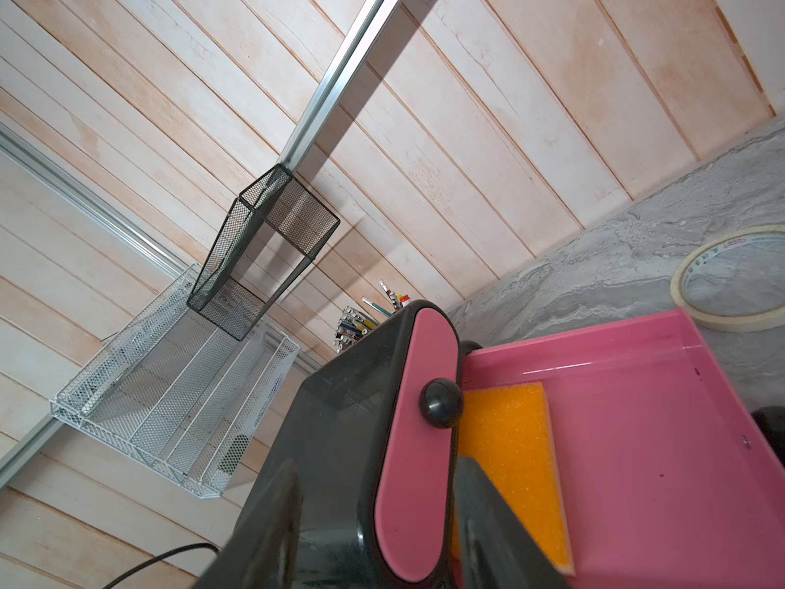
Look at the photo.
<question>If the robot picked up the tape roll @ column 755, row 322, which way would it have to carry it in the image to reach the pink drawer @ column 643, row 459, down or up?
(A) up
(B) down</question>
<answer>(B) down</answer>
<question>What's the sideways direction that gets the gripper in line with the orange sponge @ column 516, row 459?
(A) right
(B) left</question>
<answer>(A) right</answer>
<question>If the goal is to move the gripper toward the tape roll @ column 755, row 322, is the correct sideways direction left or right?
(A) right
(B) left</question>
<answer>(A) right</answer>
